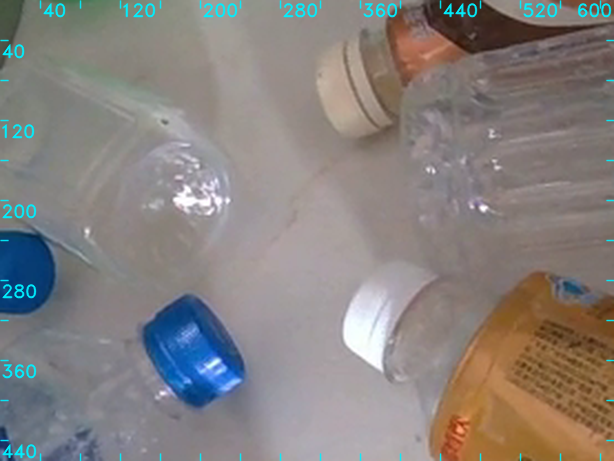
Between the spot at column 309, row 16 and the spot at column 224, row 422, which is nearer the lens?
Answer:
The spot at column 224, row 422.
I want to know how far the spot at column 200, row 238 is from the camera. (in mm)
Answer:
294 millimetres.
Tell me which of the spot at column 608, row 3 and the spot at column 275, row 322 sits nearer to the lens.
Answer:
The spot at column 608, row 3.
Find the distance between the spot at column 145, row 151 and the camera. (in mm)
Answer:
272 millimetres.
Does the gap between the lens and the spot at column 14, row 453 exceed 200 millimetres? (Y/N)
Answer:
Y.
